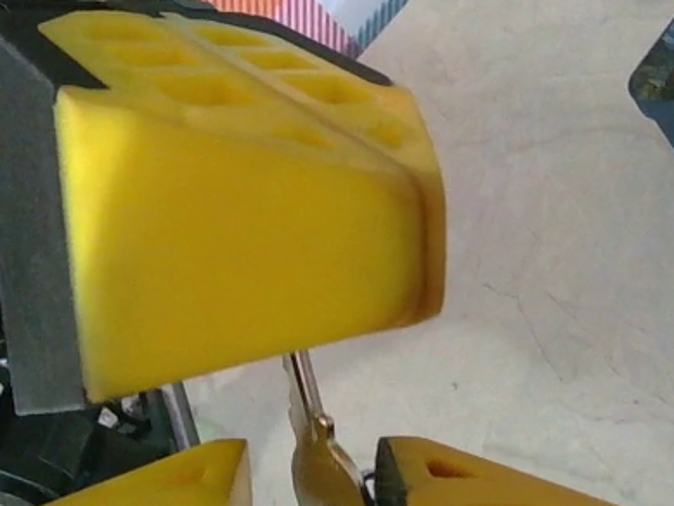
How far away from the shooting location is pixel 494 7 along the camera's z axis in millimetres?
563

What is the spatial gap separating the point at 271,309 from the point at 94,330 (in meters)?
0.018

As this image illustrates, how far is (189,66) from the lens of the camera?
0.082m

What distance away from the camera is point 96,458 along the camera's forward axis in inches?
18.29

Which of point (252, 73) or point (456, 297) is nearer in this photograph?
point (252, 73)

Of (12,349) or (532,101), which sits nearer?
(12,349)

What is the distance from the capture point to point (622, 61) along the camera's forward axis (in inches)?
16.99

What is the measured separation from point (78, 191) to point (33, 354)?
0.030 meters

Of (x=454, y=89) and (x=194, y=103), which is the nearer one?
(x=194, y=103)

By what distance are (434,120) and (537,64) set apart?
88 mm

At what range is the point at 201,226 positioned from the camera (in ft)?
0.213

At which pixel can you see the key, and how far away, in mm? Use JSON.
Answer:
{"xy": [321, 467], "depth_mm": 101}

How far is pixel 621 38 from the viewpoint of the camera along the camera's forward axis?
0.443 m

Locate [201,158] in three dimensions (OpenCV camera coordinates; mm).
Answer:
(-13, -9, 63)

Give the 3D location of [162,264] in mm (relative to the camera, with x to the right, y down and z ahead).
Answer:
(-17, 1, 66)

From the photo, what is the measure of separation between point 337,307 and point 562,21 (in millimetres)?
486

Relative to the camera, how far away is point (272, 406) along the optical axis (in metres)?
0.482

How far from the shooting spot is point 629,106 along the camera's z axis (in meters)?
0.408
